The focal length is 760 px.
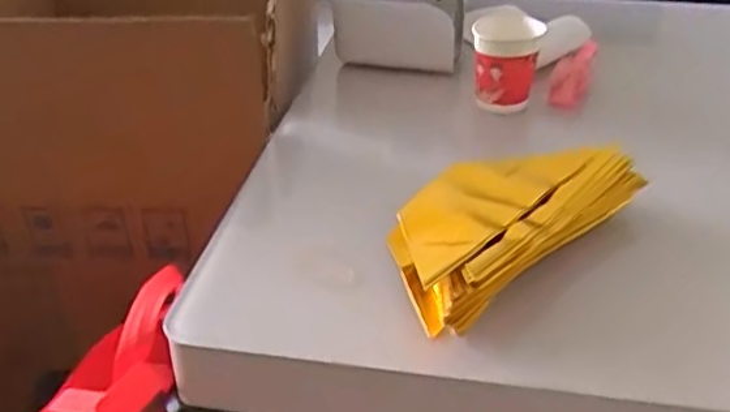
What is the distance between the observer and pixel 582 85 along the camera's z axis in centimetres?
82.3

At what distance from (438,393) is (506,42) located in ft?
1.326

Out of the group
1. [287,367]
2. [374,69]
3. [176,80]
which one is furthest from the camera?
[374,69]

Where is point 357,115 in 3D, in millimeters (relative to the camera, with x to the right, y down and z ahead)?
(-9, -112, 931)

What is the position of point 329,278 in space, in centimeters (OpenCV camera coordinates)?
(-2.6, 5.3, 55.6)

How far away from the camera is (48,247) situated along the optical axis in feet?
2.735

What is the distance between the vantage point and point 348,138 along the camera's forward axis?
865mm

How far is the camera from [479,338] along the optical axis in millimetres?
507

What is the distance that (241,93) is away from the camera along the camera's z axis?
0.758m

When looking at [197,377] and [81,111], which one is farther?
[81,111]

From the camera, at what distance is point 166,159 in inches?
31.53

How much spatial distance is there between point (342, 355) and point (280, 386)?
0.050 metres

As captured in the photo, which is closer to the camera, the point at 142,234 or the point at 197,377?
the point at 197,377

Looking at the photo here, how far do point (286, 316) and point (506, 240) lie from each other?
16.0cm

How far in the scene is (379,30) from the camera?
88.9 centimetres

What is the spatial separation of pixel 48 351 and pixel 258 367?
22.19 inches

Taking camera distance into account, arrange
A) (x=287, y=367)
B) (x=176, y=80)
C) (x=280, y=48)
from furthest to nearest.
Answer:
(x=280, y=48) > (x=176, y=80) > (x=287, y=367)

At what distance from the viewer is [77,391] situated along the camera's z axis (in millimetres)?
622

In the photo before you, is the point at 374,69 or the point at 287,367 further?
the point at 374,69

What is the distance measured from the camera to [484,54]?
30.19 inches

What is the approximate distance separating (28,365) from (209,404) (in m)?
0.544

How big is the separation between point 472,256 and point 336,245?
0.445ft

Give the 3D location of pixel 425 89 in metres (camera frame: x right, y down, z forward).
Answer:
(0.075, -0.144, 0.930)
